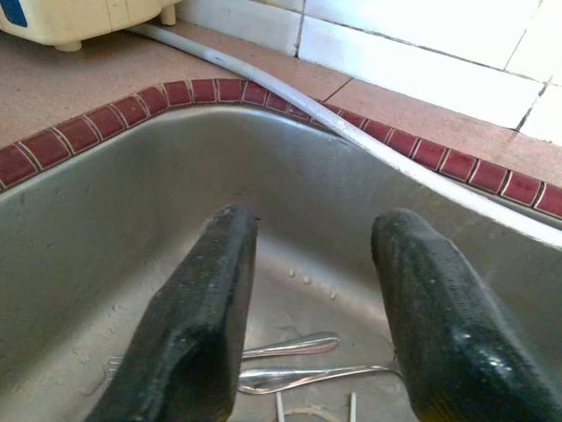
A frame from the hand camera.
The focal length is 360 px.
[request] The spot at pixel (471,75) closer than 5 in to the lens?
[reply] Nope.
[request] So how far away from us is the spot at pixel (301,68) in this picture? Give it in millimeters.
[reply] Estimated at 306 mm.
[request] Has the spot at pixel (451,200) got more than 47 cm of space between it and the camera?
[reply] Nope.
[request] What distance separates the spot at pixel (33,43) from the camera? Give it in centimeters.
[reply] Roughly 26.7 cm.
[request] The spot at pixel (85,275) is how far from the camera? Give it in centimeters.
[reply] Approximately 23.4 cm.
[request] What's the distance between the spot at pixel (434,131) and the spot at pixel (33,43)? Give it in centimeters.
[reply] I'd say 31.3 cm.
